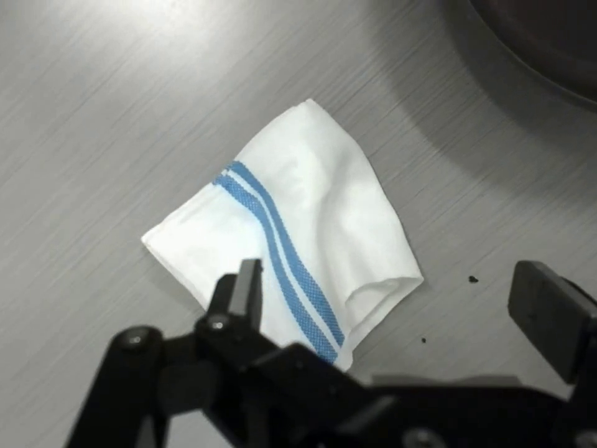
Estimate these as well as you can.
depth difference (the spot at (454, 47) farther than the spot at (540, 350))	17 cm.
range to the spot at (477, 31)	31 cm.
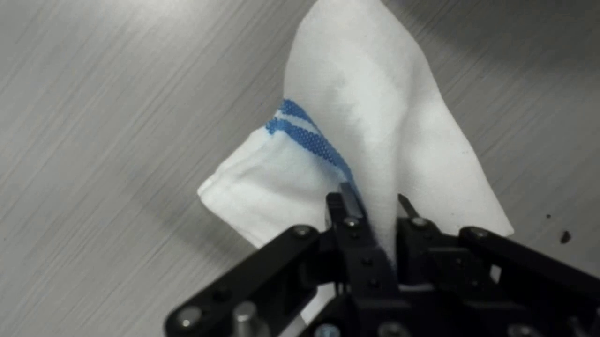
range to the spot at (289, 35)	20 cm.
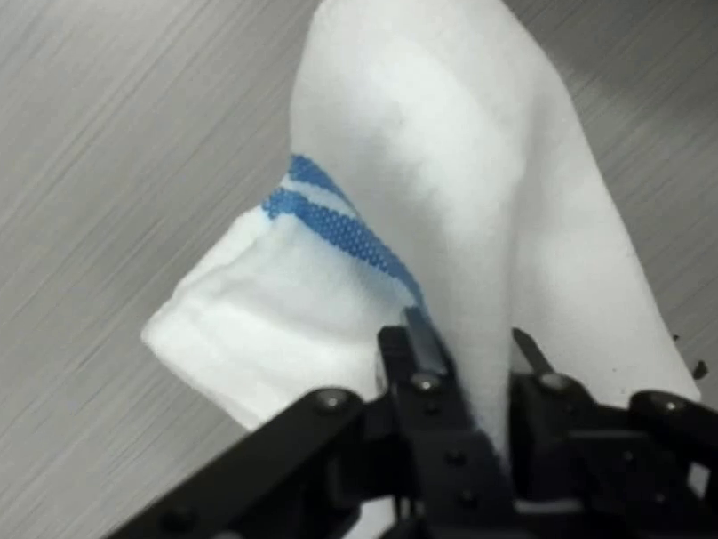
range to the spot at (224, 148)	25 cm.
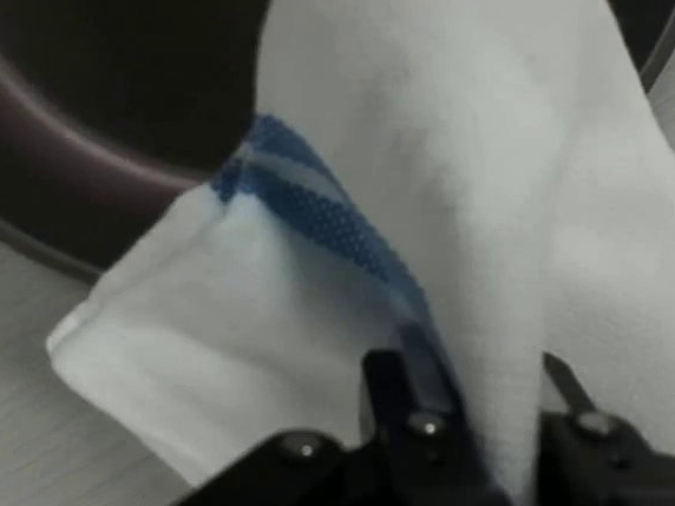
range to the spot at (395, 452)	12 cm.
